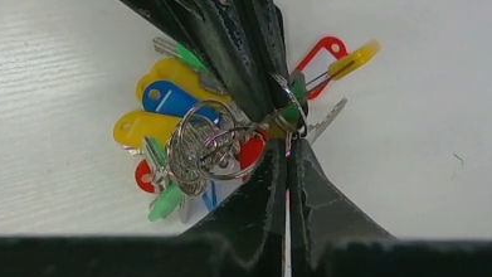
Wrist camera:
- the red tag seen at (330, 47) left-right relation to gripper: Right.
- the yellow tag seen at (137, 125) horizontal side vs hand: Left.
- left or right the blue tag seen at (165, 97): Left.
